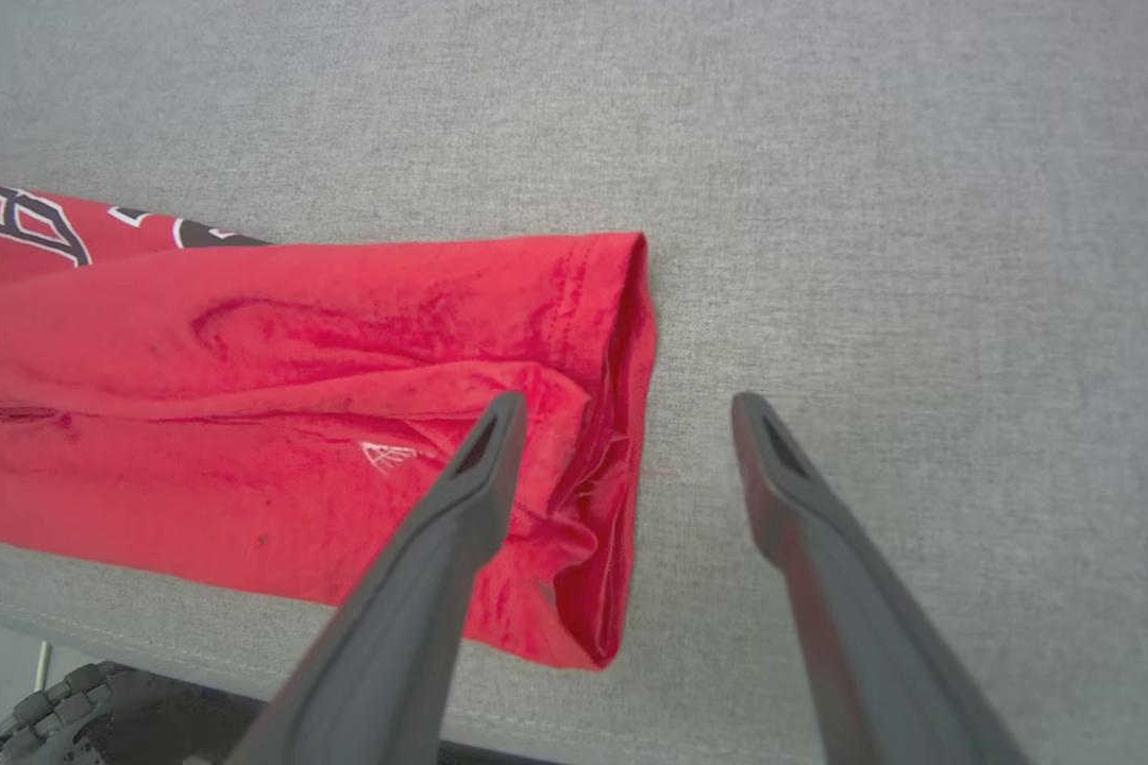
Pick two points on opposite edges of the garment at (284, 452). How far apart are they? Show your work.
Actual span ≈ 11.7 cm
Opposite edges: (274, 594), (301, 245)
Apparent span = √((301 - 274)² + (594 - 245)²) = 350 px
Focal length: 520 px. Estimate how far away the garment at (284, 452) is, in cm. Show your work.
Distance = focal length × actual span / apparent span = 520 × 11.7 / 350 = 17.4 cm
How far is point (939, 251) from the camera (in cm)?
16.5
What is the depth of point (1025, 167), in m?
0.169
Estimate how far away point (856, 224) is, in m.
0.170
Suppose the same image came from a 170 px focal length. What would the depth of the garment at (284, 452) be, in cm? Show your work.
Distance = focal length × actual span / apparent span = 170 × 11.7 / 350 = 5.7 cm
